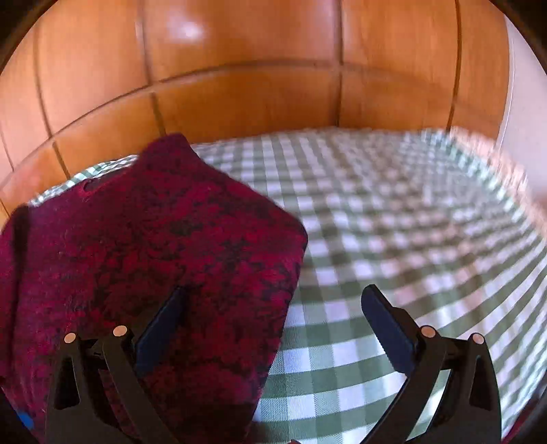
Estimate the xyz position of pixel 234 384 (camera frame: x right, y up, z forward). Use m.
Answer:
(-0.020, -0.075, 0.080)

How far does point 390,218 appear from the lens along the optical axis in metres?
0.20

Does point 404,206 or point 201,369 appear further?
point 404,206

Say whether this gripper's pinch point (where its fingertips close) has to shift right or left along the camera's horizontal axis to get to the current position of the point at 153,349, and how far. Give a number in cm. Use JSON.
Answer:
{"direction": "left", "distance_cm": 5.2}

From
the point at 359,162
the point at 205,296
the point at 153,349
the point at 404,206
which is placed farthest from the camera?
the point at 359,162

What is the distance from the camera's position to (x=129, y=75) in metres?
0.28

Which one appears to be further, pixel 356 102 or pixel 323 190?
pixel 356 102

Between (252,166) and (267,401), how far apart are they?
256mm

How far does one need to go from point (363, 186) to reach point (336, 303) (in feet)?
0.51

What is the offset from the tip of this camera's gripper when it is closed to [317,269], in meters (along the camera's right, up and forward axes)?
(0.030, 0.006, 0.026)

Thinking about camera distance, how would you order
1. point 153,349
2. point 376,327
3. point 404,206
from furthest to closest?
point 404,206 > point 376,327 > point 153,349

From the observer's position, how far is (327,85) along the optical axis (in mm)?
366

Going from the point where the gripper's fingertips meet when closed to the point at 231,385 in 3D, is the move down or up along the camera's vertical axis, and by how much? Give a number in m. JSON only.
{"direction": "down", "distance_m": 0.039}

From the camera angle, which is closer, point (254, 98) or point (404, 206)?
point (404, 206)

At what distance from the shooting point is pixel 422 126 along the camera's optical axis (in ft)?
1.43

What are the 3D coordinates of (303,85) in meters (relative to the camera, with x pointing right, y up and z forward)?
(0.058, 0.300, 0.365)

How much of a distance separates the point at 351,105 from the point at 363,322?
46.1 centimetres

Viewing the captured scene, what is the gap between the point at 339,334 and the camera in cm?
11.8

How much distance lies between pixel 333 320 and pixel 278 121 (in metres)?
0.42

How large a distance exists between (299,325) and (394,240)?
12.3cm

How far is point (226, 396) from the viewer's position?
0.07 metres

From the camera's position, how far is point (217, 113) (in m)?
0.39

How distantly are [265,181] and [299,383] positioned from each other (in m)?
0.21

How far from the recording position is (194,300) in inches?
4.44

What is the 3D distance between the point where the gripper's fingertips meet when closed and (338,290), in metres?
0.05

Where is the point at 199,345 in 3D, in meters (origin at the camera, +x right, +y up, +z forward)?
(-0.039, -0.061, 0.093)

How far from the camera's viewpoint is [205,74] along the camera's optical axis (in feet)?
1.05
